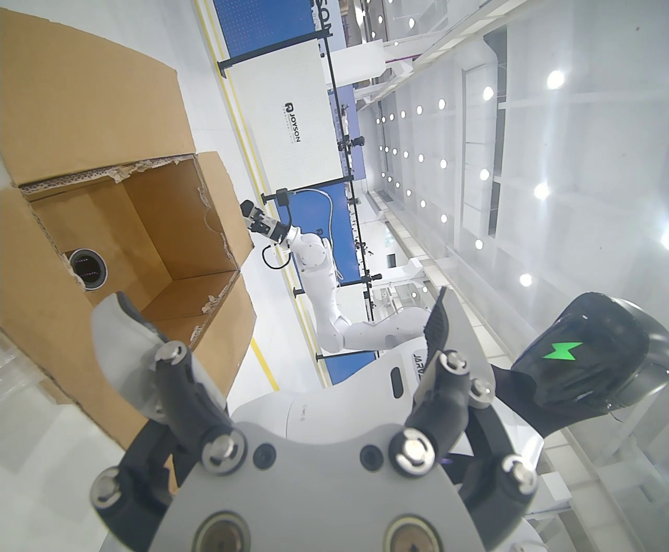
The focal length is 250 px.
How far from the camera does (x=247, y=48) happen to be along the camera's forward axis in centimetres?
233.5

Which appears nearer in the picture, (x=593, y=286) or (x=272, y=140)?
(x=272, y=140)

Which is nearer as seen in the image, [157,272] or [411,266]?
[157,272]

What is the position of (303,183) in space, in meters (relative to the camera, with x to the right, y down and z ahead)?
(-0.195, -1.177, 3.044)

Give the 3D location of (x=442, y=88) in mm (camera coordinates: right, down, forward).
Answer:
(2948, -4590, 5739)

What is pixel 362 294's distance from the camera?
400.2 cm

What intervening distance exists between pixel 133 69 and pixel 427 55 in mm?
7276

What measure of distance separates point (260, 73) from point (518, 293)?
228.85 inches

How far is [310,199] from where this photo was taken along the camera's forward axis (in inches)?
124.79

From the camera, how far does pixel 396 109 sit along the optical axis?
23.562ft

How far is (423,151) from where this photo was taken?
6963mm

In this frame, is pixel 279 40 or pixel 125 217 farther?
pixel 279 40

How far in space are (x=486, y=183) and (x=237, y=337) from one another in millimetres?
6491

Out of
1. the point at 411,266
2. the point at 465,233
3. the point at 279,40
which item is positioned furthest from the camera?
the point at 411,266

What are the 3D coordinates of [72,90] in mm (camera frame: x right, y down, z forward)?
(-207, -159, 186)

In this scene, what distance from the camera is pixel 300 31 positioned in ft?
7.390

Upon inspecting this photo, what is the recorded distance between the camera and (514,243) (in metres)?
4.842

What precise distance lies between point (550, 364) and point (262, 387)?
7.875ft

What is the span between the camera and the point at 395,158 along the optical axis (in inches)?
304.67

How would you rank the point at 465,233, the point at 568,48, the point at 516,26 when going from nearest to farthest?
the point at 568,48 → the point at 516,26 → the point at 465,233

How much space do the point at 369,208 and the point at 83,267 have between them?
7900 mm

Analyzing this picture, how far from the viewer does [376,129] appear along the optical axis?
749.9 centimetres

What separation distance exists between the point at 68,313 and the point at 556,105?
5.739 metres
